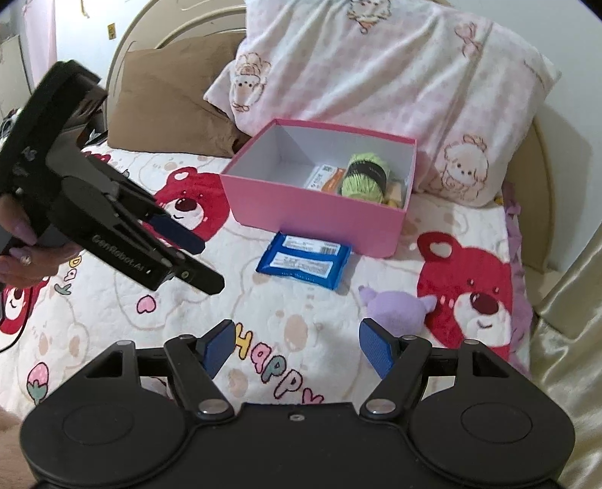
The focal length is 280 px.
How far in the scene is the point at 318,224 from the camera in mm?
420

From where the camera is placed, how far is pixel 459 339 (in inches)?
12.49

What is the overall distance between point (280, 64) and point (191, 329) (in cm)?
50.9

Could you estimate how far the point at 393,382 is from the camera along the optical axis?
2.52 inches

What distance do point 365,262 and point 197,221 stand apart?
31.8cm

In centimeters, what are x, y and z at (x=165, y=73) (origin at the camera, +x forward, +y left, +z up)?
(62.8, 37.6, 49.3)

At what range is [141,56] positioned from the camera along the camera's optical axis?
2.228ft

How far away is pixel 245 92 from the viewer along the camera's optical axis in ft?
1.794

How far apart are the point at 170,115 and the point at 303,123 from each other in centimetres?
39.9

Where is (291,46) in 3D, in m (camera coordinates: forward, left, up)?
(0.459, 0.017, 0.390)

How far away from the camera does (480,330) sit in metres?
0.320

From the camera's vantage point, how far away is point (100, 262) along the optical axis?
1.492ft

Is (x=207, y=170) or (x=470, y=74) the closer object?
(x=470, y=74)

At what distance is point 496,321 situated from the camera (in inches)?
12.73

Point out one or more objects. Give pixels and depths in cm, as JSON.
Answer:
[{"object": "purple plush toy", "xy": [397, 311], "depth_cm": 32.6}, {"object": "open pink box", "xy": [300, 203], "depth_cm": 40.0}, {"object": "green yarn ball", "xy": [363, 176], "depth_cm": 44.8}, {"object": "brown pillow", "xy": [167, 112], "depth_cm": 65.7}, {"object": "blue packet", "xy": [304, 260], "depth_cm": 41.7}, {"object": "pink pillow", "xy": [376, 70], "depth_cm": 43.6}]

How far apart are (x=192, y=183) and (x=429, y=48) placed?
560 millimetres

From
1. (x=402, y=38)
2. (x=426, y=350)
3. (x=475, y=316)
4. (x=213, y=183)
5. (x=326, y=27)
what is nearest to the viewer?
(x=426, y=350)

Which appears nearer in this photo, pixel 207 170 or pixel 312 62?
pixel 312 62
